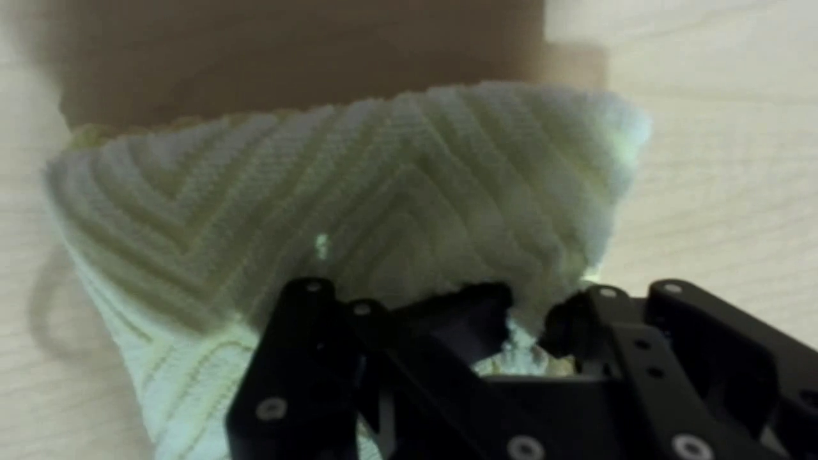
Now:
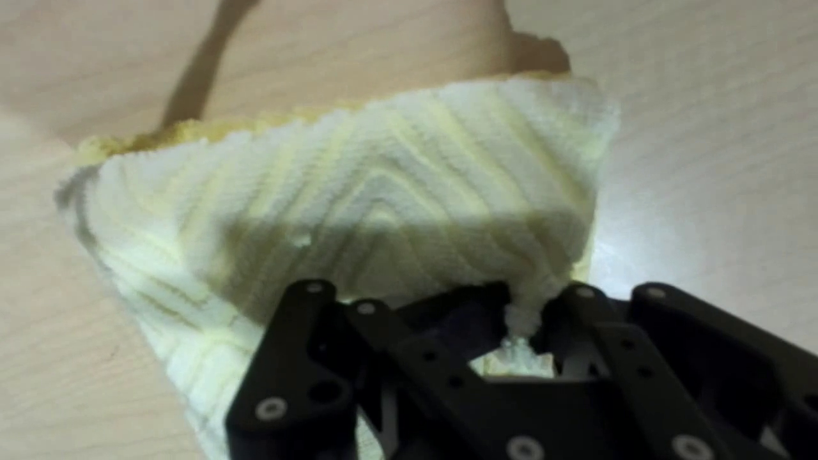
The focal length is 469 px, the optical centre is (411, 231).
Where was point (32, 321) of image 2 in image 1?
out of view
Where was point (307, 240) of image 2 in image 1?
moved
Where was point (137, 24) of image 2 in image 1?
out of view
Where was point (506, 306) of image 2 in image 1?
moved
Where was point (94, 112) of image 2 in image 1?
out of view
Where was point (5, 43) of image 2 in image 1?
out of view
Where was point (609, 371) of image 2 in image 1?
on the gripper
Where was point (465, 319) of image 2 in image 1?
moved
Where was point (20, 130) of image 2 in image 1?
out of view
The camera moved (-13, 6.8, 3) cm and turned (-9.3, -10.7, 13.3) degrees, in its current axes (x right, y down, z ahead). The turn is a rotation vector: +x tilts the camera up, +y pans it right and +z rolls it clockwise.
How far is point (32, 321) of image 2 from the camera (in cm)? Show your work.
Same point in image 1: out of view, so can't triangulate
Depth by eye ~ 19.2 cm
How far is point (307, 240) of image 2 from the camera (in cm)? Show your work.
Same point in image 1: it moved, so can't triangulate
Depth by eye ~ 13.5 cm
